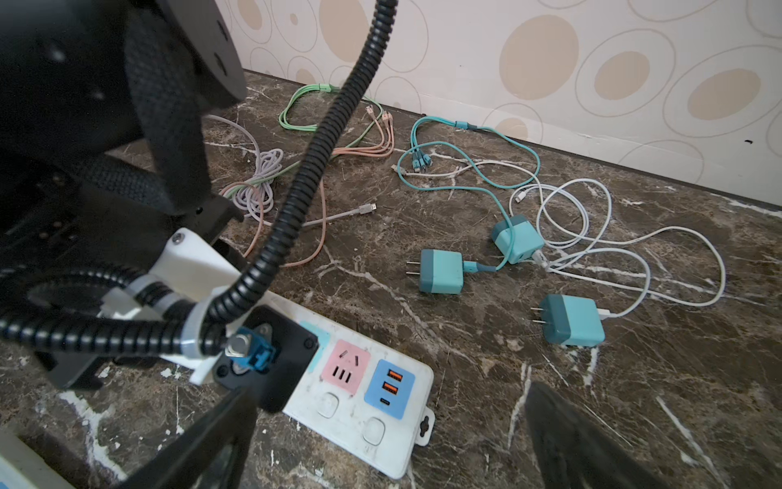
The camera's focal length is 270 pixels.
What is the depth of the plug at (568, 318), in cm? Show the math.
Real size ≈ 4.4 cm
Opposite edges: (565, 344), (572, 296)
Apparent size = √((572 - 565)² + (344 - 296)²) = 49 px
Depth = focal length · real size / apparent size = 270 · 4.4 / 49 = 24.2 cm
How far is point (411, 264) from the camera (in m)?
0.33
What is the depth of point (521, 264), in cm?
32.6
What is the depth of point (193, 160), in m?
0.09
